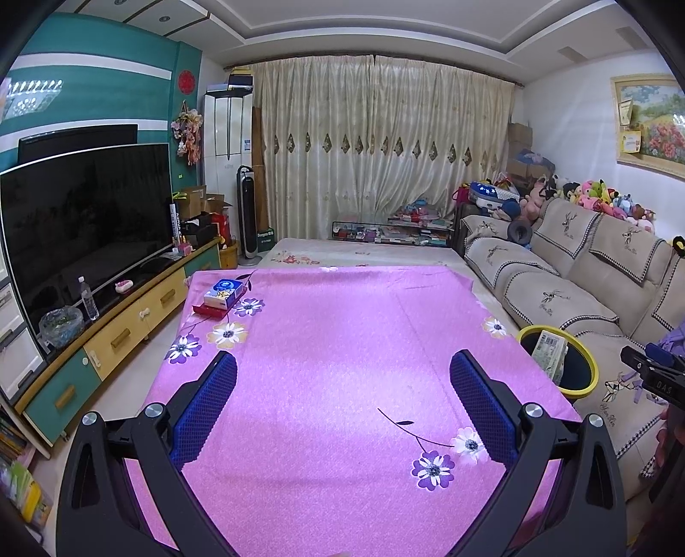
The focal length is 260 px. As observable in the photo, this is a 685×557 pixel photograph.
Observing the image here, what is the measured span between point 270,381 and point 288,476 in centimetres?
14.2

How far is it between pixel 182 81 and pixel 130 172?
1.257 metres

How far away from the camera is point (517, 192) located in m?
2.217

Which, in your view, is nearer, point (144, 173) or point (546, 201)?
point (144, 173)

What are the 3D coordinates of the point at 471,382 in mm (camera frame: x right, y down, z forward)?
(50, 38, 87)

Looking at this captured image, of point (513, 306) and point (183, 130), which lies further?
point (183, 130)

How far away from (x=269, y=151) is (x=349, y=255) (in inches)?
63.04

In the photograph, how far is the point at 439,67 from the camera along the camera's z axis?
6.756 ft

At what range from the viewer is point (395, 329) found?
44.2cm

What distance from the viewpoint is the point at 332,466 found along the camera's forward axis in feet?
0.727

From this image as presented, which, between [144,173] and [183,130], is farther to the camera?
[183,130]

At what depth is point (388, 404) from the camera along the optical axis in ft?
0.982

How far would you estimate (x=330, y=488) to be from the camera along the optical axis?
19.9 centimetres

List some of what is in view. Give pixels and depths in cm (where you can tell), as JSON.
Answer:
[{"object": "tissue box", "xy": [223, 291], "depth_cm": 48.2}, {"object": "television", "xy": [86, 223]}, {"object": "pink cloth", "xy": [343, 343], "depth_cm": 40.8}]

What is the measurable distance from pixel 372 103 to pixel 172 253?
2492 millimetres

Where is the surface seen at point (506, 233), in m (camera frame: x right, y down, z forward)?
(1.479, -0.434, 1.979)

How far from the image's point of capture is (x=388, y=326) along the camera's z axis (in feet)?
1.476

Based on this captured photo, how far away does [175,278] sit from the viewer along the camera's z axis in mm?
1586
